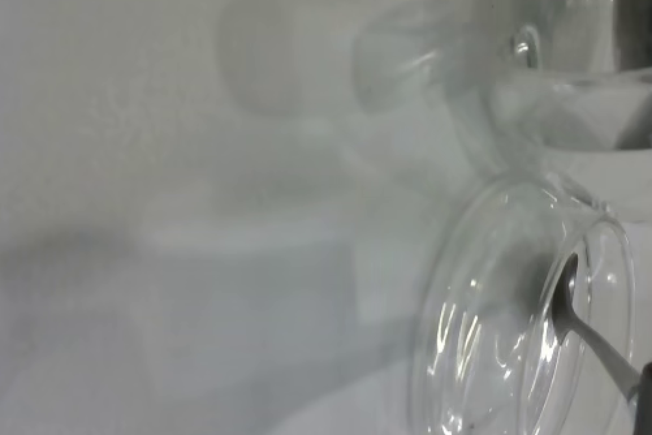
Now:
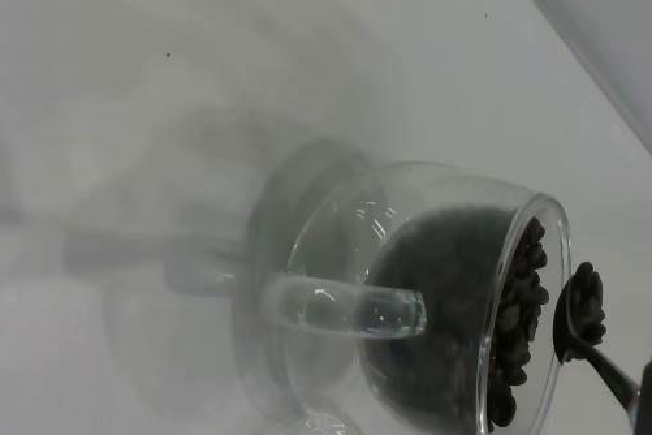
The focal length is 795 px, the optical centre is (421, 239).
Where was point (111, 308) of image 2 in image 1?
[200, 92]
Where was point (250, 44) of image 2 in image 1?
out of view
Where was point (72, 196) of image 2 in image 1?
out of view
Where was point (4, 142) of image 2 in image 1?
out of view
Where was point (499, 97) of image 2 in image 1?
out of view
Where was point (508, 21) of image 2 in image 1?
out of view
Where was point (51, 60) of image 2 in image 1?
out of view
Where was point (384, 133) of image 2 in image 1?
out of view
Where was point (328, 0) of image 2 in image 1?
out of view
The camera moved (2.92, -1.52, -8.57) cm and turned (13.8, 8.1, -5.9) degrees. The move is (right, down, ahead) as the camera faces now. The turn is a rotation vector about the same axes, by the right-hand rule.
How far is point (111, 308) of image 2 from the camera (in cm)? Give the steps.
In image 1: (200, 92)
Lens distortion: small
Corrected for the turn = (200, 92) rotated by (-13.8, -8.1, 5.9) degrees = (86, 254)
Parallax in y = 254 - 308 = -54 px
Pixels from centre = 254 - 239 = 15 px
Depth = (focal length * move down - pixels from centre * move ahead) / parallax = (795 * (-1.52) - 15 * (-8.57)) / (-54) = (-1208.4 - (-128.55)) / (-54) = -1079.85 / (-54) = 20.0 cm
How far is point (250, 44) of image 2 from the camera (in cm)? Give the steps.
In image 1: out of view, so can't triangulate
Estimated depth ≈ 23.7 cm
